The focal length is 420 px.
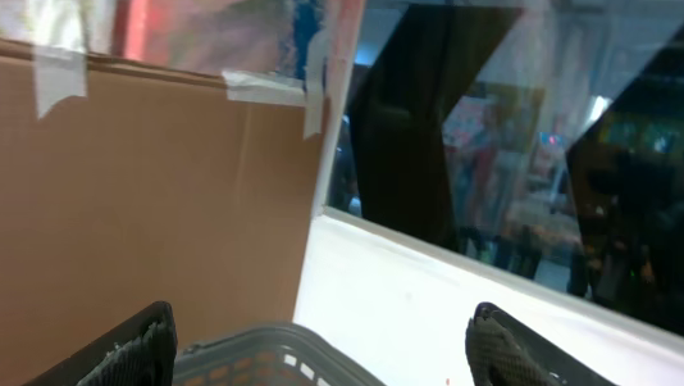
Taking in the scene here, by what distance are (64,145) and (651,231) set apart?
30.60 inches

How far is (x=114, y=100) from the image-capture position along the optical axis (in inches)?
18.31

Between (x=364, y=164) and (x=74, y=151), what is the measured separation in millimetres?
532

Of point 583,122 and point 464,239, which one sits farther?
point 464,239

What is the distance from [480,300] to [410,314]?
13.4 centimetres

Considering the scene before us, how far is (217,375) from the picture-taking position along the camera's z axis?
0.542 meters

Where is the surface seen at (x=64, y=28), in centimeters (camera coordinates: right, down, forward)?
(-28.9, -17.1, 40.8)

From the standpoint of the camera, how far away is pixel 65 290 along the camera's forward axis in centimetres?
48.4

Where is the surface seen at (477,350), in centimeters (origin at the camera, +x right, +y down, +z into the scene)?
(3.0, 3.5, 9.5)

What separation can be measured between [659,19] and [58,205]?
0.813 metres

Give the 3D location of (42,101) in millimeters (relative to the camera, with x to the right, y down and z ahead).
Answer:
(-309, -94, 406)

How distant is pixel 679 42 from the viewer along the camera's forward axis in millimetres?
582

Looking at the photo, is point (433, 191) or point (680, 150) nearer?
point (680, 150)

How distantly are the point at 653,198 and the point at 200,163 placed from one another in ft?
2.140

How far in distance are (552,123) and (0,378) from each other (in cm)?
81.7

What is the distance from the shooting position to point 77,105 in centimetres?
43.5

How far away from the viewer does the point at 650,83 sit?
60.2 centimetres

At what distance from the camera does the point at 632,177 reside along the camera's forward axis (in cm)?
62.4

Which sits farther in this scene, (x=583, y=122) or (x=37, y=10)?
(x=583, y=122)

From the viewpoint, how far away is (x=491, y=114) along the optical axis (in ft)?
2.350

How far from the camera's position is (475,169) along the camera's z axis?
0.739 meters

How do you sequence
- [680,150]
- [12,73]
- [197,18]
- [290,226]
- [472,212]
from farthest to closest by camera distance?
[290,226] → [472,212] → [680,150] → [197,18] → [12,73]

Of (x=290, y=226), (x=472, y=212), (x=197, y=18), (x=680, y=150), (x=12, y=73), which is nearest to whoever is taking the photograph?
(x=12, y=73)
